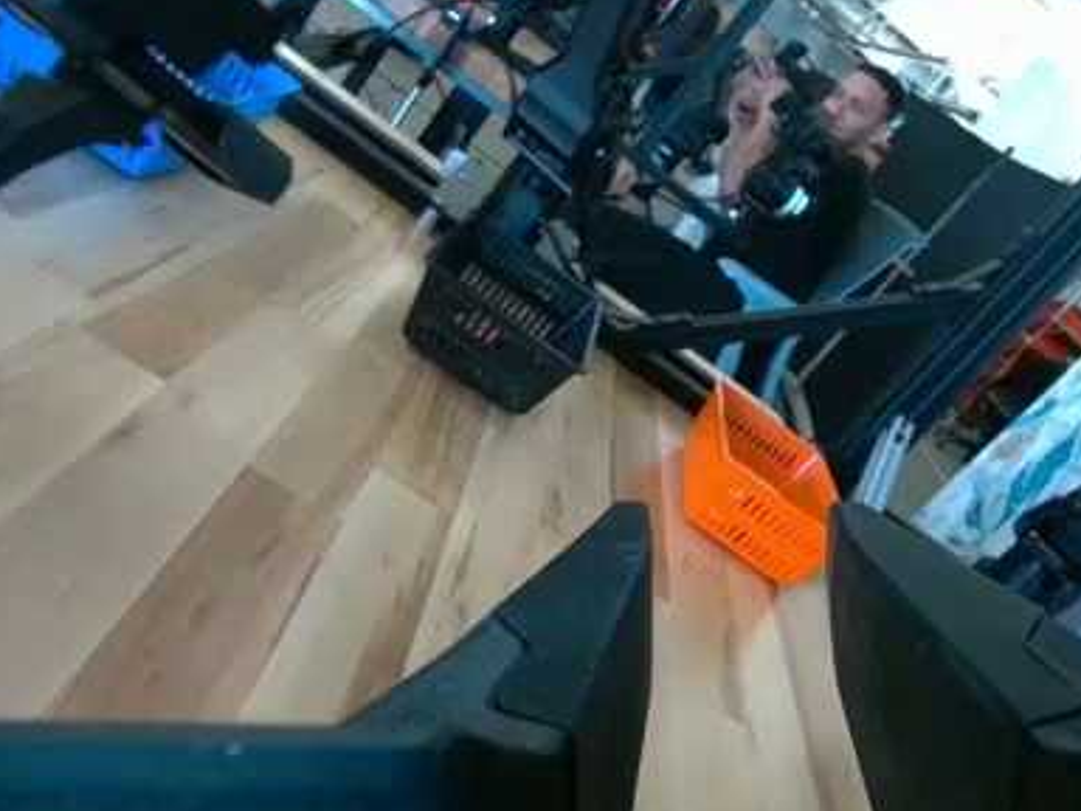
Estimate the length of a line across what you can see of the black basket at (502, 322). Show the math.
Actual size: about 10.4 cm
Edge pixels: (429, 268), (579, 373)
Size in the image = sqrt((579 - 429)^2 + (373 - 268)^2) = 183 px
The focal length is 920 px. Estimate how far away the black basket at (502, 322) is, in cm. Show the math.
Distance = focal length * actual size / size in the image = 920 * 10.4 / 183 = 52.3 cm
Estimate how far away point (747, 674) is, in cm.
50.4
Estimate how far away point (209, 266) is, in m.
0.46
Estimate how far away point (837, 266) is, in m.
2.21
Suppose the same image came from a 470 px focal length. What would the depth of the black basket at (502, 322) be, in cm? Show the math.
Distance = focal length * actual size / size in the image = 470 * 10.4 / 183 = 26.7 cm
